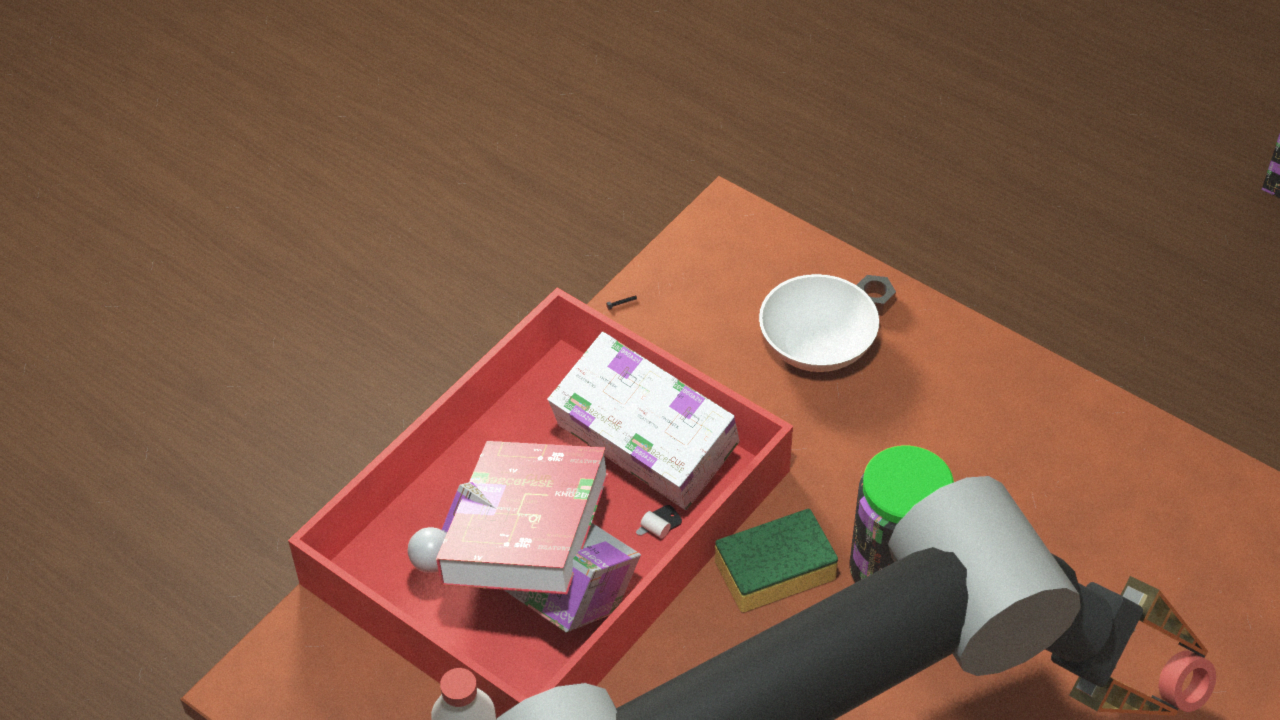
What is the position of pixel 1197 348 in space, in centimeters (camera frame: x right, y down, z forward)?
(81.3, -1.7, 293.6)

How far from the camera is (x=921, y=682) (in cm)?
187.8

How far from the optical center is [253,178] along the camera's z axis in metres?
3.181

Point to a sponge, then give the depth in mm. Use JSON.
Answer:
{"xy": [776, 560], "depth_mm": 1923}

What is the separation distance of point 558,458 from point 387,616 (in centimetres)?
22.2

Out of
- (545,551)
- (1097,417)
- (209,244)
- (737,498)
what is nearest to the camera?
(545,551)

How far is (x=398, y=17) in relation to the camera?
3422 millimetres

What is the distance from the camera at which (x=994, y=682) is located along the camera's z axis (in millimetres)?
1877

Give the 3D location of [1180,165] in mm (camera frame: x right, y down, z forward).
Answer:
(852, -307, 3174)

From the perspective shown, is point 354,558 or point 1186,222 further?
point 1186,222

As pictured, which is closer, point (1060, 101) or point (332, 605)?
point (332, 605)

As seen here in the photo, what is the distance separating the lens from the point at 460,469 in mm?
2038

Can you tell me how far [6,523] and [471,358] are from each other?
0.687 m

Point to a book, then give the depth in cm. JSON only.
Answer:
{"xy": [524, 518], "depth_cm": 186.0}

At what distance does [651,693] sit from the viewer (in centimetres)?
144.1

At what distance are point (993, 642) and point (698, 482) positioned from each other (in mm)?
489

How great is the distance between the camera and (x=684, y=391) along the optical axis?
196.9 cm

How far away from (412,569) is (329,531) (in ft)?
0.294

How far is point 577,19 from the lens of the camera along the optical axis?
11.196 ft
